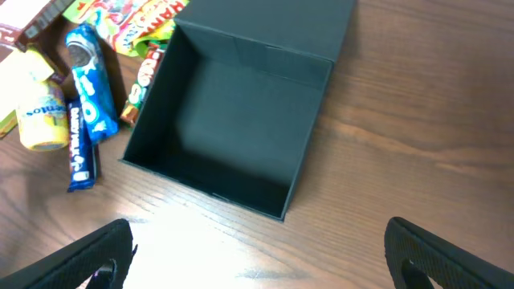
Q: Do we move right or left to line up with the lid at [299, 25]?
A: right
Q: What's the depth of the lid at [299, 25] in this frame? In centimeters, please.
A: 31.8cm
Q: vertical gripper-frame offset to the lid at [299, 25]? In centimeters, please.
A: up 7.1cm
